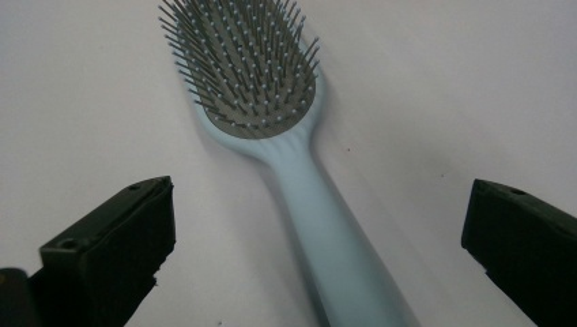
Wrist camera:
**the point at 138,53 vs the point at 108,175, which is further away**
the point at 138,53

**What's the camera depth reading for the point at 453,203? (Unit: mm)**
152 mm

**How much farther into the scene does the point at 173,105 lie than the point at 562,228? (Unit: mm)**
116 mm

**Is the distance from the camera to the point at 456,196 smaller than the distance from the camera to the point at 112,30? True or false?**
true

